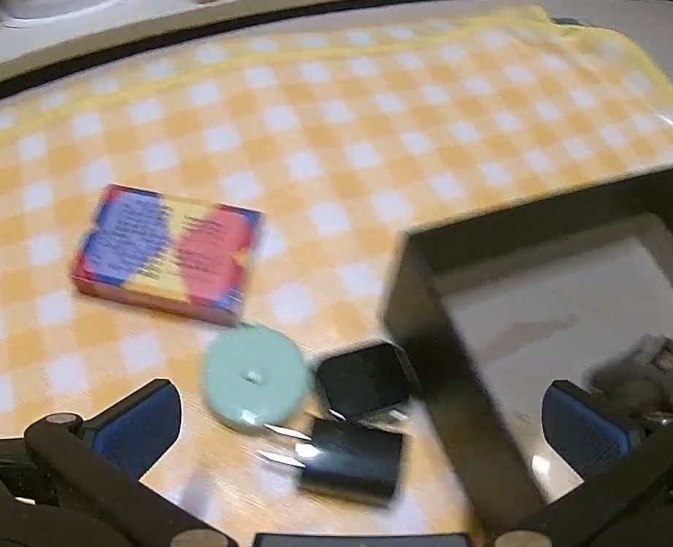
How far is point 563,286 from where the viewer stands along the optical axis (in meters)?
0.293

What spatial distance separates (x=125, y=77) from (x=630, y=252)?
0.354 metres

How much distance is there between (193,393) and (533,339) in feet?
0.568

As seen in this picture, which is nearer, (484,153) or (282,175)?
(282,175)

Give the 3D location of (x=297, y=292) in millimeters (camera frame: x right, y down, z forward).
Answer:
(-20, 10, 276)

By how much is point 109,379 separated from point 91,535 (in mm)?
194

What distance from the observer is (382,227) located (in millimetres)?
304

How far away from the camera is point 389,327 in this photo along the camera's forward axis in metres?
0.268

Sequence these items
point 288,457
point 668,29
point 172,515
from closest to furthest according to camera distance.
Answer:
1. point 172,515
2. point 288,457
3. point 668,29

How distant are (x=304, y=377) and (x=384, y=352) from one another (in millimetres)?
40

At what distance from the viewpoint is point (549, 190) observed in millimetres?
340

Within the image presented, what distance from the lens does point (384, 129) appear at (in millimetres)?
345

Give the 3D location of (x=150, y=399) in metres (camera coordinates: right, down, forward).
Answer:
(-0.043, 0.029, 0.120)

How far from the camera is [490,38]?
40.1 cm

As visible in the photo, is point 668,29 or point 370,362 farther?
point 668,29

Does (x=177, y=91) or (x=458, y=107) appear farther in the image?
(x=458, y=107)

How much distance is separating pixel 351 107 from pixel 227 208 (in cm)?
12.4

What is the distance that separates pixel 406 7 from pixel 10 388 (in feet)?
1.515

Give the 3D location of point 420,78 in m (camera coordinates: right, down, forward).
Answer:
(0.061, -0.141, 0.378)

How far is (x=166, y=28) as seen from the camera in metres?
0.414

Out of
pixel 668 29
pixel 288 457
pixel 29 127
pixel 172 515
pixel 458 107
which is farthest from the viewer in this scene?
pixel 668 29

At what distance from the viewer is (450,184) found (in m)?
0.328

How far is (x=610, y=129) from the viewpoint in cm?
37.3
